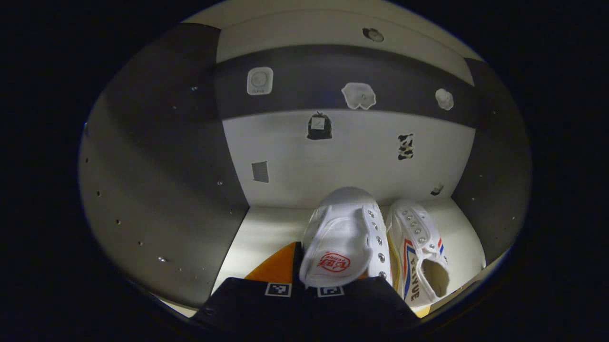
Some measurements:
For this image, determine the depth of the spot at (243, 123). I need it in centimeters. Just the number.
21.0
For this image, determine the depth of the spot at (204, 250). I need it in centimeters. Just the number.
14.5
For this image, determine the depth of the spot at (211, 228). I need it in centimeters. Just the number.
17.4
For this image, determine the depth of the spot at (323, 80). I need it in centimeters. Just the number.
16.7
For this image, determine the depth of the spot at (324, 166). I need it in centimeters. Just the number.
23.5
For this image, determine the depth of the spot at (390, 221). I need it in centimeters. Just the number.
21.0
